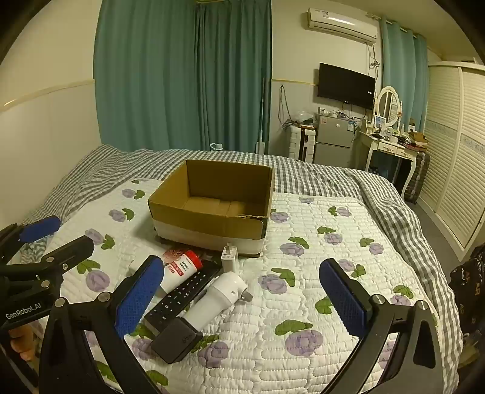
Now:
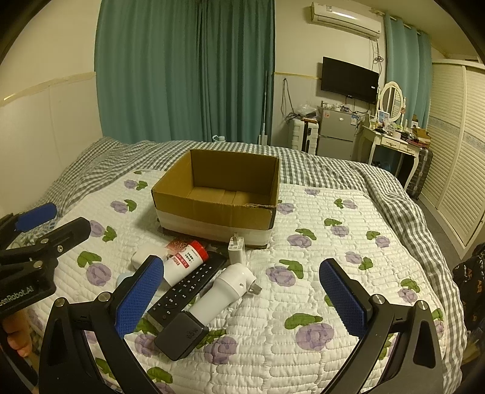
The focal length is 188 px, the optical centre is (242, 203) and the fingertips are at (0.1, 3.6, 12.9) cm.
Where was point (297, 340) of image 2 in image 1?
[287, 346]
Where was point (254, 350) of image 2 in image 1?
[245, 354]
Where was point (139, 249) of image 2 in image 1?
[136, 258]
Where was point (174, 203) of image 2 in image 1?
[170, 214]
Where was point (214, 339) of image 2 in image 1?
[208, 344]
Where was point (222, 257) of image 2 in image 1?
[216, 266]
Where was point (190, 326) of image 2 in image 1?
[185, 331]
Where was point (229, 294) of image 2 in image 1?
[221, 301]
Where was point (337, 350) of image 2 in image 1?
[326, 356]
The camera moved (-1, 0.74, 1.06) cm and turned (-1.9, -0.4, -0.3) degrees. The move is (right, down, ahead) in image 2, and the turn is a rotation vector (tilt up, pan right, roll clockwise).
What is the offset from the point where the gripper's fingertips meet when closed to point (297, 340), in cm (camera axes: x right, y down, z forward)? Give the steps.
In image 1: (287, 346)
Lens distortion: too large to triangulate
Depth by eye ≈ 17.4 cm
Right of the camera ≈ 6.6 cm
Down from the camera ≈ 16.5 cm
From the fingertips = (right, down, depth) − fingertips = (6.6, 16.5, 17.4) − (0.1, 3.6, 12.9) = (6.5, 12.9, 4.5) cm
Between the fingers? no
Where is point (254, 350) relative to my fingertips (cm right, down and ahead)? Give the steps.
In image 1: (245, 354)
Lens distortion: too large to triangulate
Depth by eye ≈ 17.0 cm
Right of the camera ≈ 1.4 cm
Down from the camera ≈ 17.2 cm
From the fingertips = (right, down, depth) − fingertips = (1.4, 17.2, 17.0) − (0.1, 3.6, 12.9) = (1.3, 13.6, 4.1) cm
Between the fingers? no
